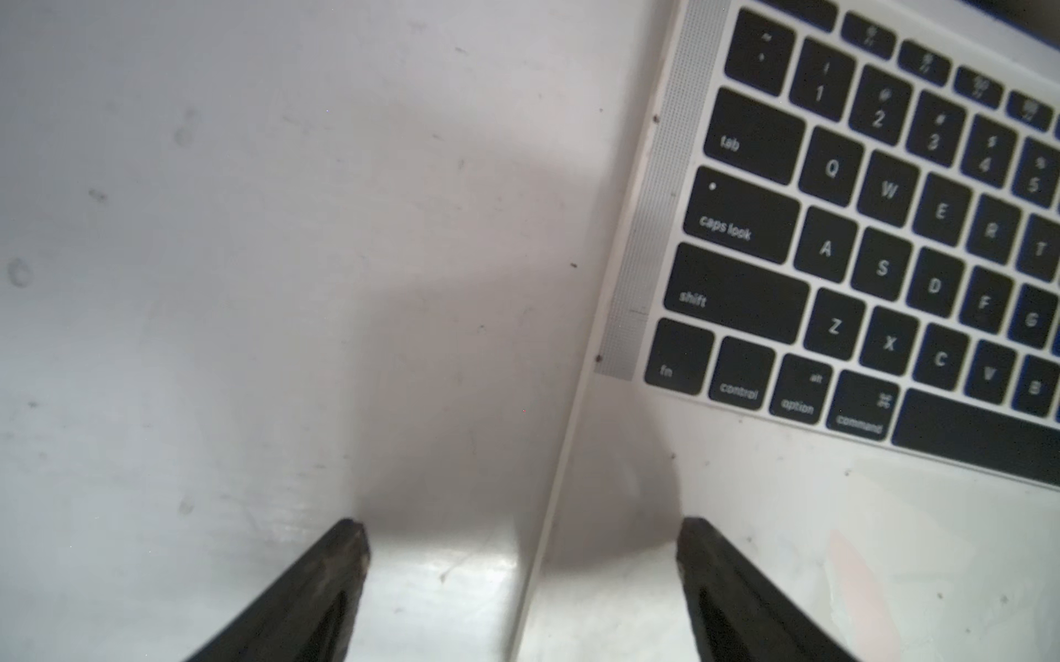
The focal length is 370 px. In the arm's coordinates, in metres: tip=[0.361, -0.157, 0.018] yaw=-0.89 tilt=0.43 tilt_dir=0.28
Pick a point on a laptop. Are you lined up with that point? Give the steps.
Laptop: pixel (819, 389)
Where the gripper would land: (521, 521)
Offset right in the image ≈ 0.086 m
Offset up in the image ≈ 0.031 m
Image right, in the arm's axes = (cos(yaw), sin(yaw)) = (cos(-0.89), sin(-0.89)) = (0.629, -0.777)
Image up, in the arm's axes = (-sin(yaw), cos(yaw)) = (0.777, 0.629)
Move = offset right × image right + offset up × image up = 0.086 × (0.629, -0.777) + 0.031 × (0.777, 0.629) = (0.078, -0.047) m
New position = tip + move = (0.361, -0.157) + (0.078, -0.047) = (0.439, -0.204) m
Distance to move = √(0.078² + (-0.047)²) = 0.091 m
Lined up (within 0.02 m)? 0.091 ≥ 0.02, so no
